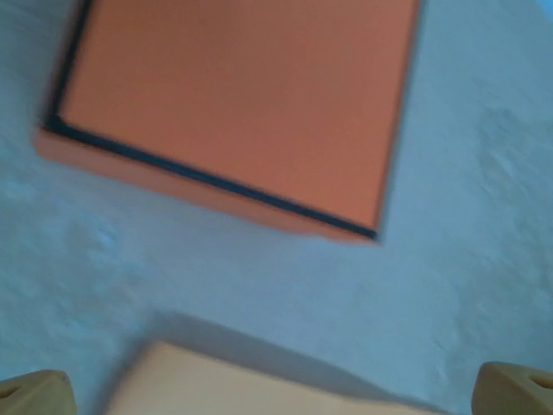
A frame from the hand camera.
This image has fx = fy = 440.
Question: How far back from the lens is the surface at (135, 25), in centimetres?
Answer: 15.1 centimeters

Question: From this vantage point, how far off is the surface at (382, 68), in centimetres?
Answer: 21.0 centimeters

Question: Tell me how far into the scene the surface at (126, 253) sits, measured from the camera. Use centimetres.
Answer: 21.8 centimeters

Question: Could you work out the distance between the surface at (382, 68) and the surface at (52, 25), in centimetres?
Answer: 15.6 centimeters

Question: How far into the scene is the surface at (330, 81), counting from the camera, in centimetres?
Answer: 19.4 centimeters

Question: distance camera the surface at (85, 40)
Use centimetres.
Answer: 14.3 centimeters

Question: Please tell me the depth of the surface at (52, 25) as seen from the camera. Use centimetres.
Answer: 20.5 centimeters

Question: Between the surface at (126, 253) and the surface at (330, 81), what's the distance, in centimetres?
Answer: 12.8 centimeters

